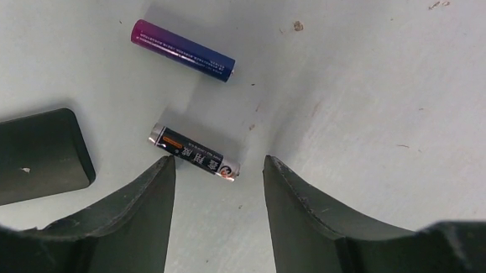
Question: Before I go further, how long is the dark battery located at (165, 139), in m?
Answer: ~0.044 meters.

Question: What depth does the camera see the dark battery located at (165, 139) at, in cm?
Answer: ~14.2 centimeters.

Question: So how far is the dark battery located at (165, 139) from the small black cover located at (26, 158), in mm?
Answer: ~63 millimeters.

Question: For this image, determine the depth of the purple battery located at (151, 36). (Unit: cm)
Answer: ~13.0 centimeters.

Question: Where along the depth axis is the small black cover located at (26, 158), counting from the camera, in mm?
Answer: ~145 millimeters.

